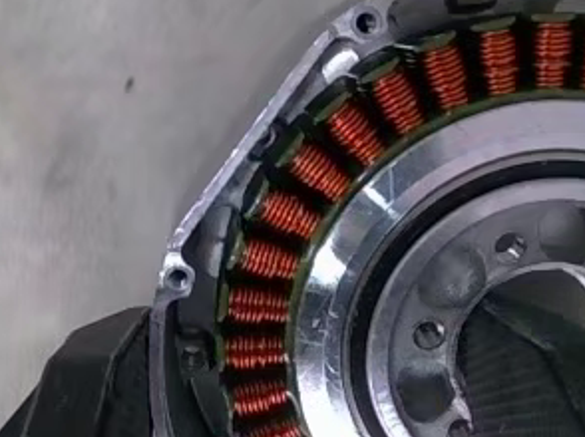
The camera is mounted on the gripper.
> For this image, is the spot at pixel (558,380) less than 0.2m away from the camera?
Yes
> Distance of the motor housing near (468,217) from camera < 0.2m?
Yes
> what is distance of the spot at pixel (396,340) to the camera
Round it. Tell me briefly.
It's roughly 0.10m from the lens.
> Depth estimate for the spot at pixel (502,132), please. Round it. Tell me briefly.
The depth is 0.10m.
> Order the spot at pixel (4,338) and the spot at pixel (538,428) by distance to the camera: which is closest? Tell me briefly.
The spot at pixel (538,428), I think.
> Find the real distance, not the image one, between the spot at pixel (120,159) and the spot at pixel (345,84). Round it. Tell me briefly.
The distance is about 0.03m.
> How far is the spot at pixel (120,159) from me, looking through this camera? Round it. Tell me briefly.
I'd say 0.11m.
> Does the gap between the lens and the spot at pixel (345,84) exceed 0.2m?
No
